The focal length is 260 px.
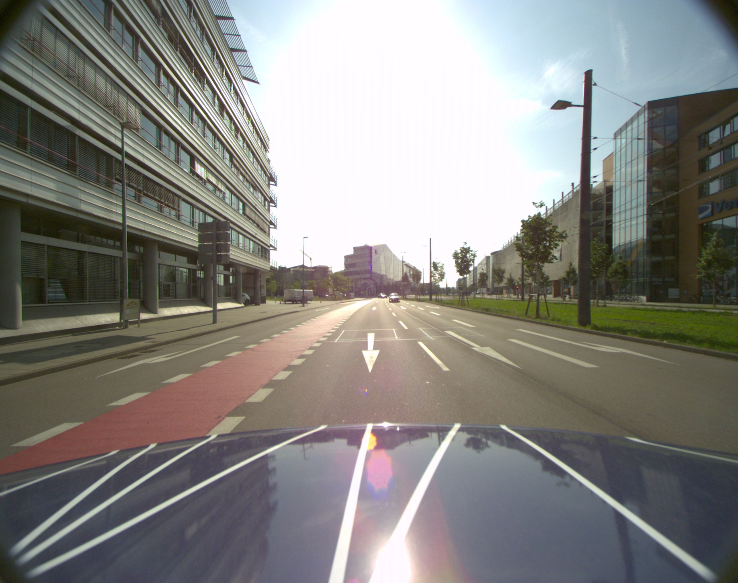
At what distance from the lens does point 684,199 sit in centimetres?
3617

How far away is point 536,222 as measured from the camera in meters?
12.7

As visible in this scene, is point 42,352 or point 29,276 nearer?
point 42,352

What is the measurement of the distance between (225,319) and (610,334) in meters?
18.3

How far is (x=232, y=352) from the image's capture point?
7.88 meters

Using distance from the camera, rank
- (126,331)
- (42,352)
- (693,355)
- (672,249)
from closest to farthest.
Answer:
(693,355), (42,352), (126,331), (672,249)

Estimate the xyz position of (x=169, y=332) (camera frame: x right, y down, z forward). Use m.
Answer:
(-8.56, 1.64, 11.06)

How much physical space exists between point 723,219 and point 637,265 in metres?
9.83

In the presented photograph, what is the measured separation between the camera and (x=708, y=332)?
1035cm

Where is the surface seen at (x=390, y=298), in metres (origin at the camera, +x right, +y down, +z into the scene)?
(3.33, 0.68, 42.52)

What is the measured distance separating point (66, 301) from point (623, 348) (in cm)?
2152

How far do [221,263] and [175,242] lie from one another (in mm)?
4325

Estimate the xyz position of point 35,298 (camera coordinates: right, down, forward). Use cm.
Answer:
(-1206, 15, 932)

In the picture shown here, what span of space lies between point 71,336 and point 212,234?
23.0ft

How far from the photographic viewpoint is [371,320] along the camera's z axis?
15.3m

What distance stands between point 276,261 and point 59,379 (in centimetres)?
3333

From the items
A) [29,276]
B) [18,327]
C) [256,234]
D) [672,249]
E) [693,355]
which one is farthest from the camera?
[672,249]

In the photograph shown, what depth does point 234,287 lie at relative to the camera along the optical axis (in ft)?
85.9

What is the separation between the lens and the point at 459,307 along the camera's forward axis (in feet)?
74.1

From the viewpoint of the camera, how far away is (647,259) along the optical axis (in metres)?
38.5

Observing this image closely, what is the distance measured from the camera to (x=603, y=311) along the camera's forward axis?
20.1 meters

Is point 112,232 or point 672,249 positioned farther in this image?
point 672,249
